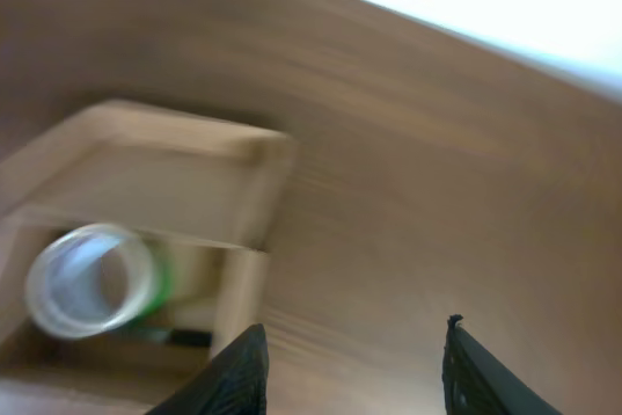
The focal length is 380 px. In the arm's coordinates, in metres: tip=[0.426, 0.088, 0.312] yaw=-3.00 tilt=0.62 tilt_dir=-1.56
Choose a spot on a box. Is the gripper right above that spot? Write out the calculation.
Box: at (176, 175)
Spot straight below the gripper: (330, 292)
Gap right in the image ≈ -0.151 m
Gap up in the image ≈ 0.112 m
Image right, in the arm's axes = (cos(yaw), sin(yaw)) = (cos(-3.00), sin(-3.00)) = (-0.990, -0.141)
Image up, in the arm's axes = (-sin(yaw), cos(yaw)) = (0.141, -0.990)
Move = gap right × image right + gap up × image up = -0.151 × (-0.990, -0.141) + 0.112 × (0.141, -0.990) = (0.165, -0.090) m
Target = tip + move = (0.426, 0.088) + (0.165, -0.090) = (0.591, -0.002) m
Distance to move = √(0.165² + (-0.090)²) = 0.188 m
Lined up (within 0.02 m)? 0.188 ≥ 0.02, so no
